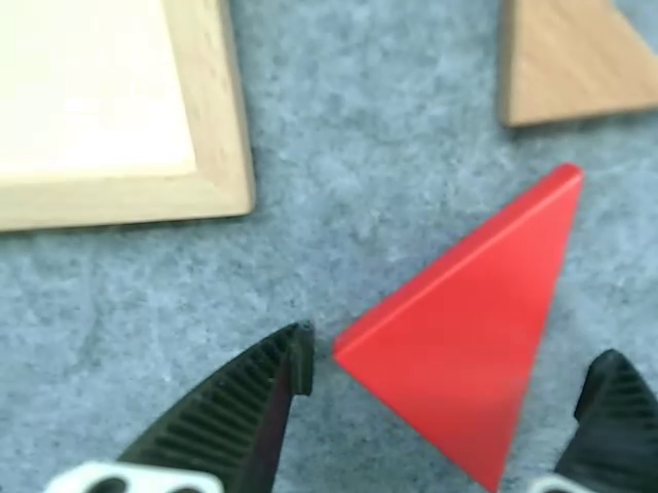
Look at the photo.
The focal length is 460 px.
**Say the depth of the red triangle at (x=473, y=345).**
110 mm

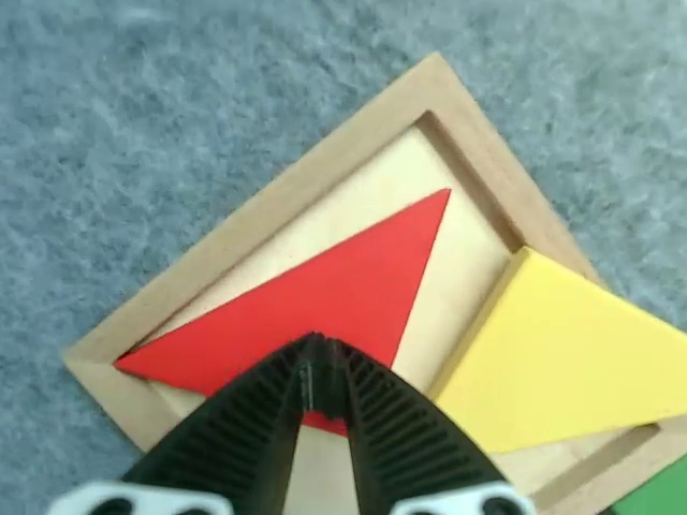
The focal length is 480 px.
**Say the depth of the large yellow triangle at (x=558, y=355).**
121 mm

